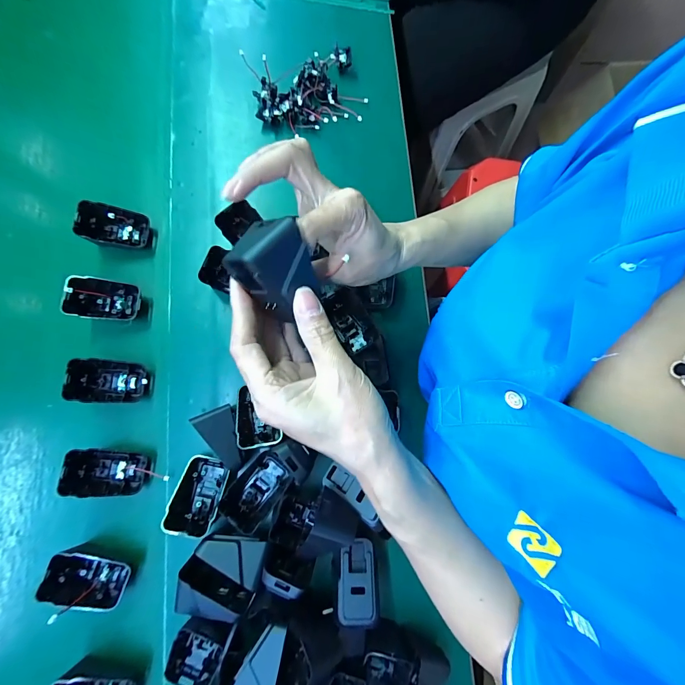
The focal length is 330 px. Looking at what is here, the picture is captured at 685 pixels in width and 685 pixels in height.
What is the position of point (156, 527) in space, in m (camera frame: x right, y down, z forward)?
(-0.201, 0.199, 0.355)

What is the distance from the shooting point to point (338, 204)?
21.7 centimetres

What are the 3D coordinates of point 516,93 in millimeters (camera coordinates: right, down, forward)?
(432, -616, 816)

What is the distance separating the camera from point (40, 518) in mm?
347

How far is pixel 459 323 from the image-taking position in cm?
23.9

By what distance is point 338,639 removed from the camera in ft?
0.94

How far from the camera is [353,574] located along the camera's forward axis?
29.4 centimetres

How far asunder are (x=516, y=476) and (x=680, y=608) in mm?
67

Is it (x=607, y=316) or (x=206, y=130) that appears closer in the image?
(x=607, y=316)

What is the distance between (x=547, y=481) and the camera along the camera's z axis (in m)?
0.16

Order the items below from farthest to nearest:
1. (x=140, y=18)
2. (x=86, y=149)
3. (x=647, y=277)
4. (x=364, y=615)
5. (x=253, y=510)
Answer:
(x=86, y=149)
(x=140, y=18)
(x=253, y=510)
(x=364, y=615)
(x=647, y=277)

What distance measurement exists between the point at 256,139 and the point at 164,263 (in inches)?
7.71

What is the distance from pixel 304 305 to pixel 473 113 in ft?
2.90

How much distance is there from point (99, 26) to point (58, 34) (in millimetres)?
60

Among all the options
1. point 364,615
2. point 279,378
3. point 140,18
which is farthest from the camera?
point 140,18

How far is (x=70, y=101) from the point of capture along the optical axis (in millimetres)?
575

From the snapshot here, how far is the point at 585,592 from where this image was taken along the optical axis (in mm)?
150

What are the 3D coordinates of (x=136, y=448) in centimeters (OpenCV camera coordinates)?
(-23.2, 11.9, 37.1)

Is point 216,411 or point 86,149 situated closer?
point 216,411

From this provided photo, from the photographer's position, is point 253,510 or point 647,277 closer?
point 647,277

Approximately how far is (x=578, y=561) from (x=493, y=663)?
151mm

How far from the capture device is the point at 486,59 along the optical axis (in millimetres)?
709

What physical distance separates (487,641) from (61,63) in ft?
3.00
